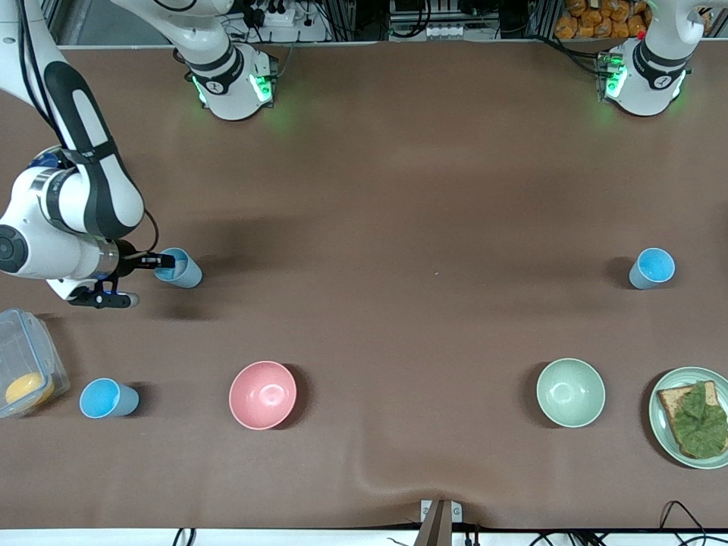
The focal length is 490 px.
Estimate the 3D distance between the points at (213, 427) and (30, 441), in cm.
37.3
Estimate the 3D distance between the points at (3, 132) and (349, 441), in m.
1.208
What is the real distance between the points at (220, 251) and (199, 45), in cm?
44.8
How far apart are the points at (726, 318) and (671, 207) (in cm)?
28.4
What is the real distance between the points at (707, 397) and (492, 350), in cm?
43.5
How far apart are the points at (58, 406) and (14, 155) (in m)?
0.674
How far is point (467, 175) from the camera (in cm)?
120.8
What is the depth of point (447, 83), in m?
1.292
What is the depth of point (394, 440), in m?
1.005
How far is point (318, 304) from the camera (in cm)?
110.8
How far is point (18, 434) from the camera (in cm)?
102.2
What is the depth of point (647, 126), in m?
1.243
